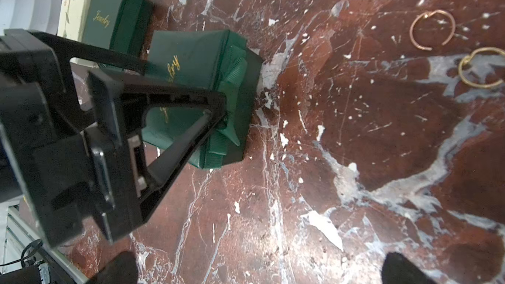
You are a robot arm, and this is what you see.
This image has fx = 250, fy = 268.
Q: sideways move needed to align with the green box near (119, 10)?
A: left: 15.1 cm
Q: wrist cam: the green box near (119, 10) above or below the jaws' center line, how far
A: up: 6.5 cm
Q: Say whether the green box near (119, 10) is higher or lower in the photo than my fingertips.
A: higher
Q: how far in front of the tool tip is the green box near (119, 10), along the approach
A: 22.9 cm
